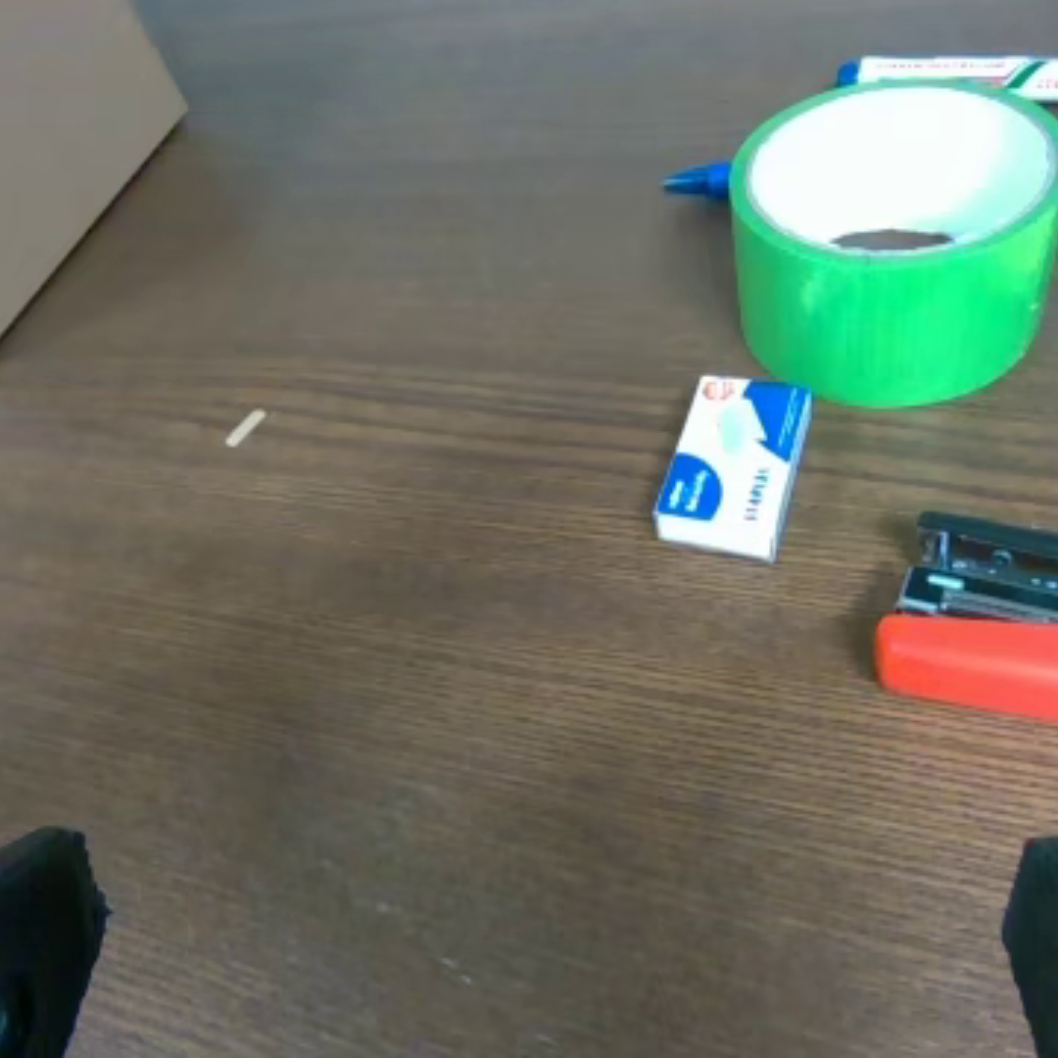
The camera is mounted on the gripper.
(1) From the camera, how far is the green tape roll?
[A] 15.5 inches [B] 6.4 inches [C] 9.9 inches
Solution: C
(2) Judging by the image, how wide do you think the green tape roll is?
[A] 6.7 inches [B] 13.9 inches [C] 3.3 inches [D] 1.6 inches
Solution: C
